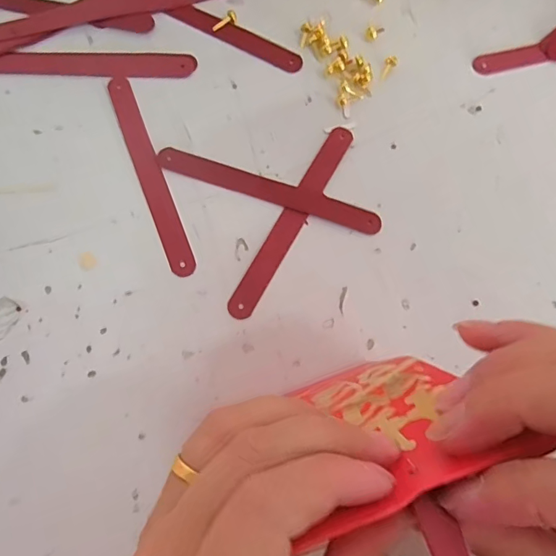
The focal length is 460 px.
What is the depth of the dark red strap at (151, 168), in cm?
26.4
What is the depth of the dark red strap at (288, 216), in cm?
25.7
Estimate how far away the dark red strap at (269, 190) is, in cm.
26.1
